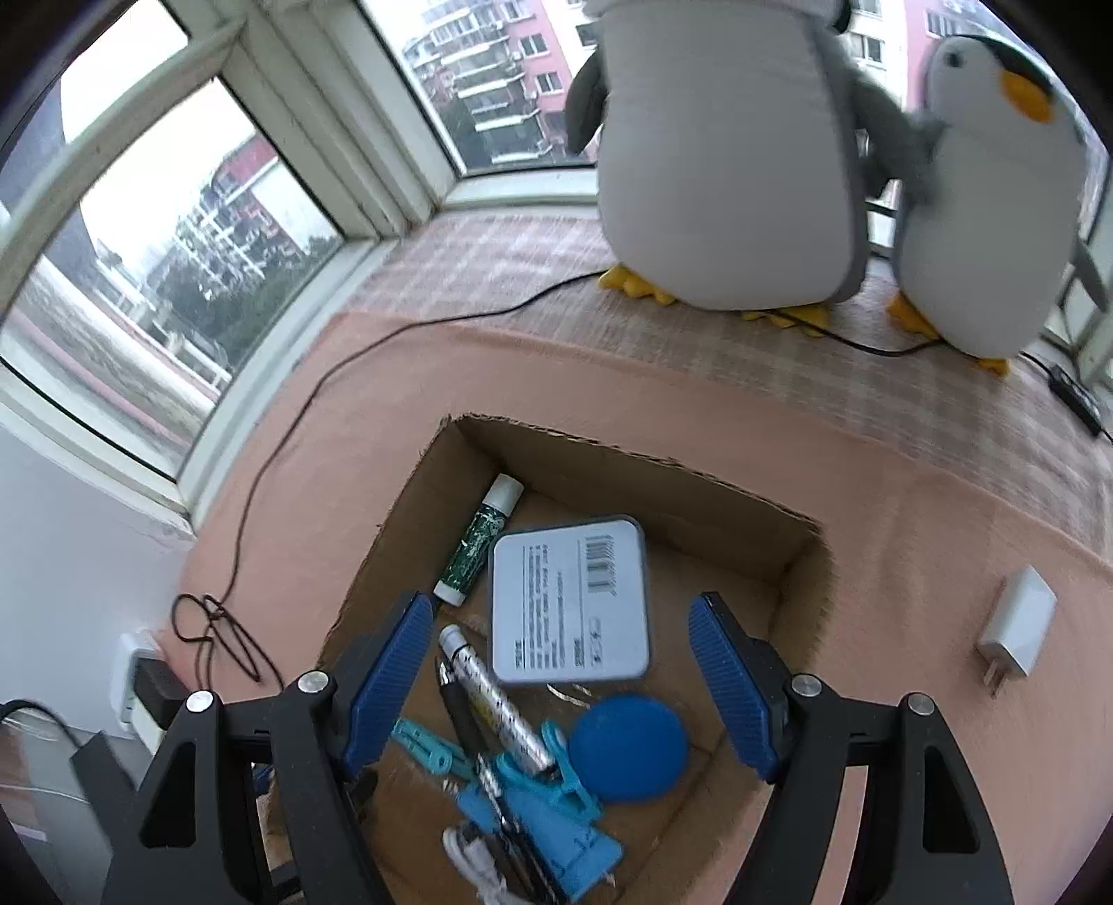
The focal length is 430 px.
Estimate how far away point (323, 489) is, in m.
0.290
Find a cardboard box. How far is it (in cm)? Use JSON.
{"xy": [786, 549], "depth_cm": 14.6}
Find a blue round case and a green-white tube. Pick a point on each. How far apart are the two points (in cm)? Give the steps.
Blue round case: pixel (629, 749), depth: about 14.7 cm
Green-white tube: pixel (481, 539), depth: about 20.8 cm
Difference in the image plane: about 10.3 cm
Depth difference = 20.8 - 14.7 = 6.1 cm
Straight-line distance = sqrt(difference in the image plane^2 + depth difference^2) = sqrt(10.3^2 + 6.1^2) = 12.0 cm
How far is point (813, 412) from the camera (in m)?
0.205
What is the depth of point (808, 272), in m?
0.189
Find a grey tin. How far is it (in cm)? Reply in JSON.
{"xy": [567, 602], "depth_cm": 17.0}
